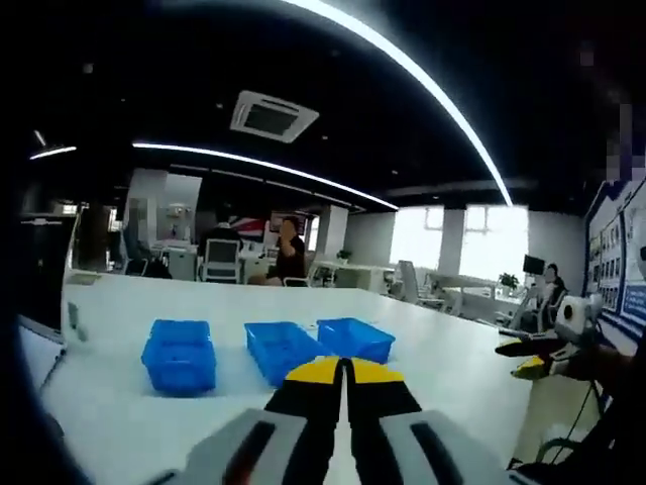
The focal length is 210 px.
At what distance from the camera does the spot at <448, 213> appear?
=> 4.66 m
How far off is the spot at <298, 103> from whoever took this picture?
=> 1.75 m
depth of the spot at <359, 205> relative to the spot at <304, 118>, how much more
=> 3.48 m
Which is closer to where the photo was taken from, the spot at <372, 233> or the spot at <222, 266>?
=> the spot at <222, 266>
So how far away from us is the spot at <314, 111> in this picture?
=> 1.86 m
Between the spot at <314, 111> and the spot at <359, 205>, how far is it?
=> 3.71 m
